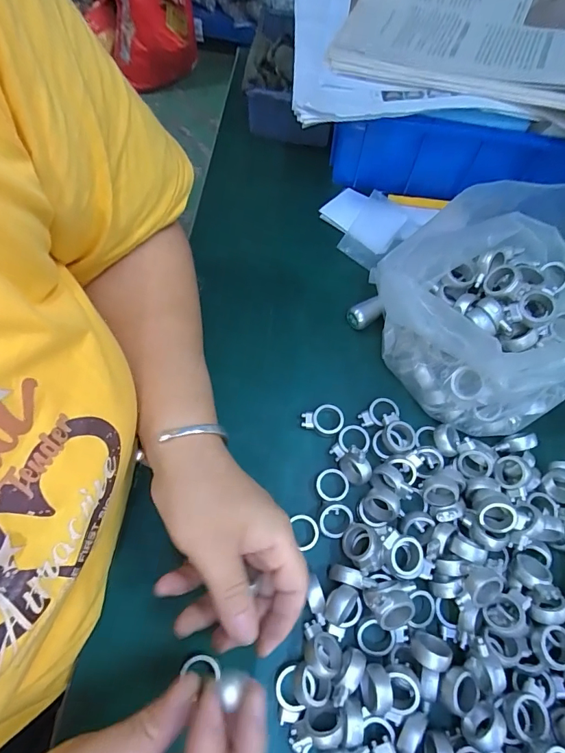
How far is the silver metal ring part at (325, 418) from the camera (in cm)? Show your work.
Edges: (301, 420), (344, 420)
Real size: about 3.6 cm
Size in the image = 344 - 301 = 43 px
Focal length: about 400 px
Distance from the camera = focal length * real size / size in the image = 400 * 3.6 / 43 = 33.5 cm
